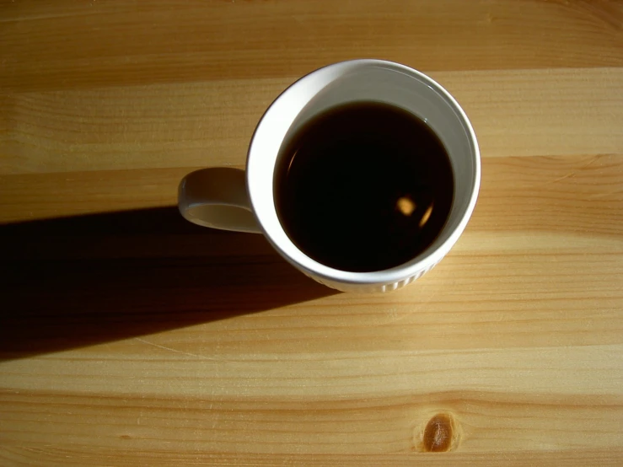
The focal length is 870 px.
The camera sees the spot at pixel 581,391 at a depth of 0.357 m.
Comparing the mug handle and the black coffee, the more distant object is the black coffee.
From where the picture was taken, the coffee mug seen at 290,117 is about 0.335 m away.
